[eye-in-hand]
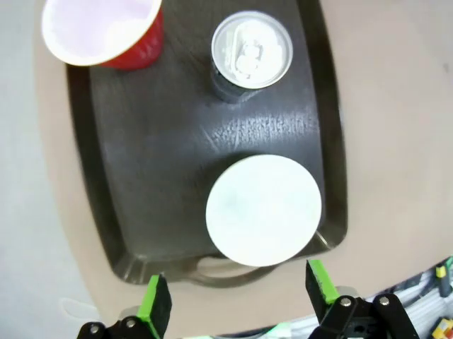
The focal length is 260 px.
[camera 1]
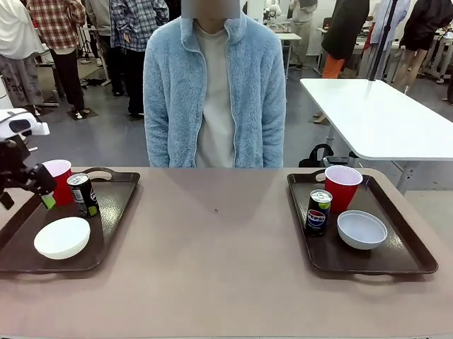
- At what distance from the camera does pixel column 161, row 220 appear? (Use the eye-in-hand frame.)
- 28.2 centimetres
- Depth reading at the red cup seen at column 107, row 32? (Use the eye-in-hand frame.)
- 13.7 centimetres
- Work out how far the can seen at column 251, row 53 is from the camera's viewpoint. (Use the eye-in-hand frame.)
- 16.2 centimetres
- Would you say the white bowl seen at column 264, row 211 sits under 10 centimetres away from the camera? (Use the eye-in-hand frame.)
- Nope
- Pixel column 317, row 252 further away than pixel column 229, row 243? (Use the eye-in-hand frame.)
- Yep
